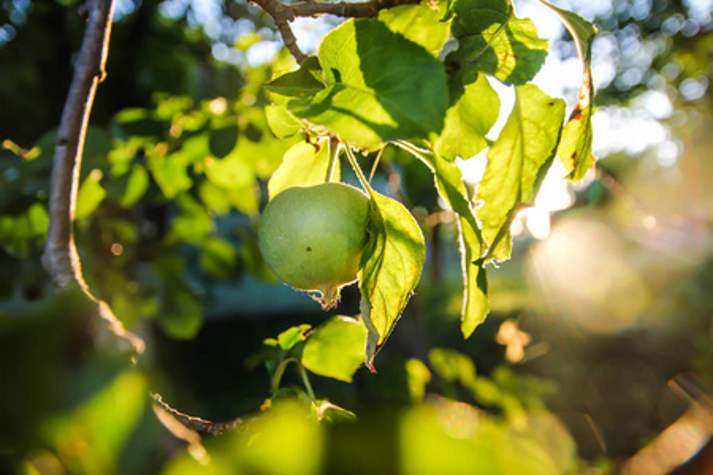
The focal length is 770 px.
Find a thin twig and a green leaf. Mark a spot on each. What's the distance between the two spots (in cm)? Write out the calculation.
Thin twig: pixel (198, 421), depth ~ 33.0 cm
Green leaf: pixel (465, 239), depth ~ 32.0 cm
Difference across the image ~ 13.8 cm
Depth difference = 33.0 - 32.0 = 1.0 cm
Total distance = sqrt(difference across the image**2 + depth difference**2) = sqrt(13.8**2 + 1.0**2) = 13.8 cm
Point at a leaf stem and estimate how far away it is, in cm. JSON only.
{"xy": [357, 170], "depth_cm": 34.0}
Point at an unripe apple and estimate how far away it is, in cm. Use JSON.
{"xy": [316, 238], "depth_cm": 32.7}
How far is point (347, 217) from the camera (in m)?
0.330
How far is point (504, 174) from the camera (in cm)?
32.0
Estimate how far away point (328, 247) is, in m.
0.328
